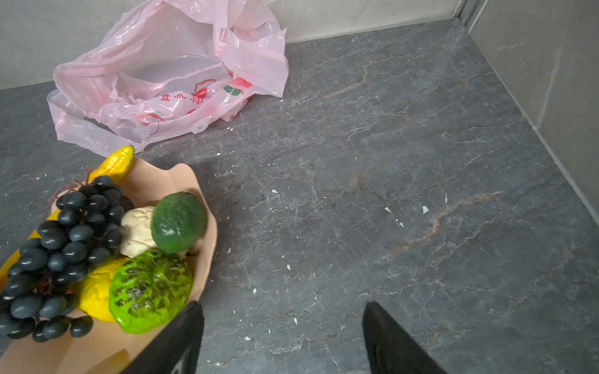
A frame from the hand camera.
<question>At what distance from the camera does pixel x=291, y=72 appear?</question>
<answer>Around 17.6 inches.</answer>
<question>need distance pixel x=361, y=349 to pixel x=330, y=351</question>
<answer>Around 1.3 inches.</answer>
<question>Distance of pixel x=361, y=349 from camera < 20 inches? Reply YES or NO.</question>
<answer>YES.</answer>
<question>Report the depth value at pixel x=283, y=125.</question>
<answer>Around 15.3 inches.</answer>
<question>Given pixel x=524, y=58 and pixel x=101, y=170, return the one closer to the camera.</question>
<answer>Pixel x=101, y=170.</answer>
